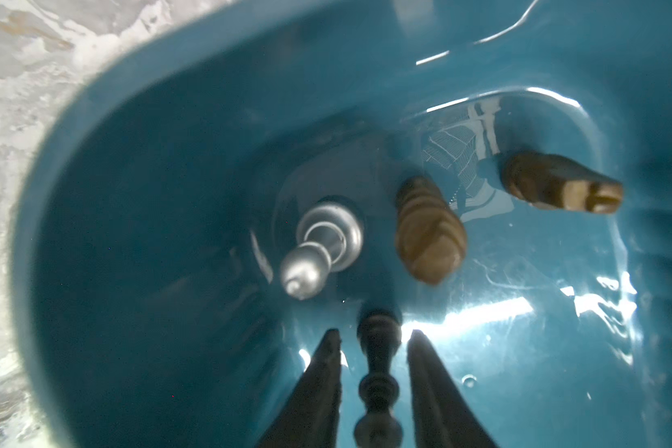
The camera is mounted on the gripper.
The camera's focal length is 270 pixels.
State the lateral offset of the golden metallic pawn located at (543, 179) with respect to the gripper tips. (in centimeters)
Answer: About 4.5 cm right.
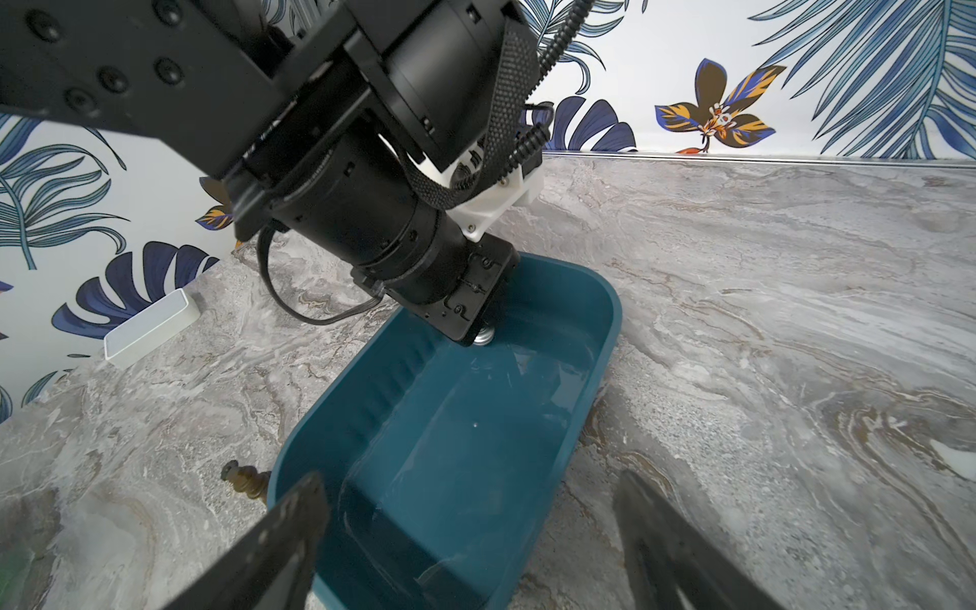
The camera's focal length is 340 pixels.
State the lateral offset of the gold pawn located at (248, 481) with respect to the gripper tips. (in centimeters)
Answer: About 15.6 cm left.
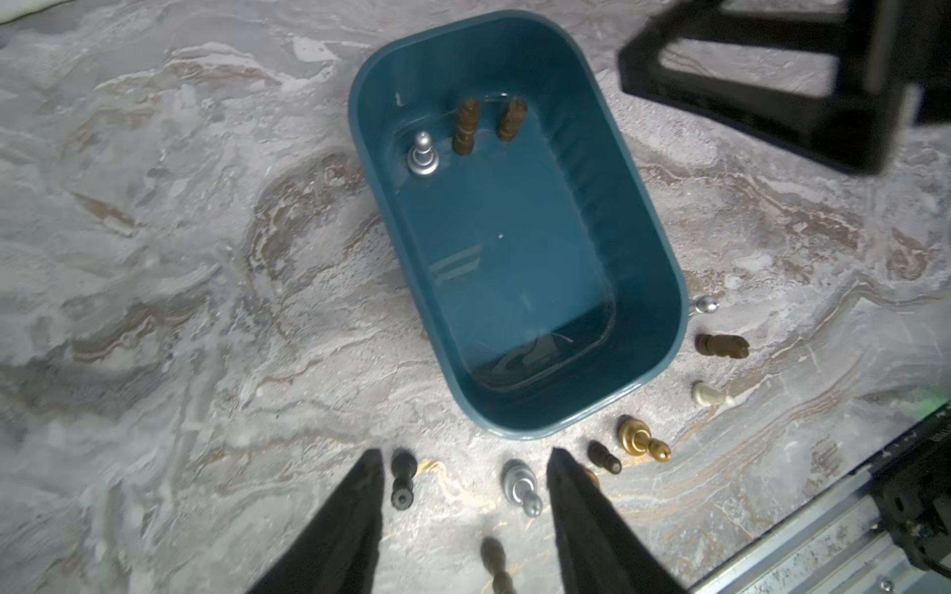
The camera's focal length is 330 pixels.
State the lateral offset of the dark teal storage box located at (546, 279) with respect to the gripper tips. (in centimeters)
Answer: About 6.2 cm right.
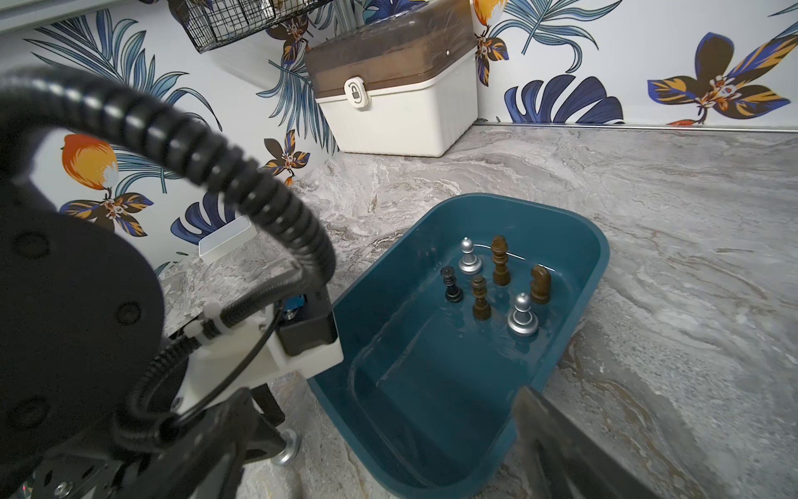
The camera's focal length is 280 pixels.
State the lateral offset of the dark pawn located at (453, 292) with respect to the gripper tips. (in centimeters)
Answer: About 6.7 cm right.
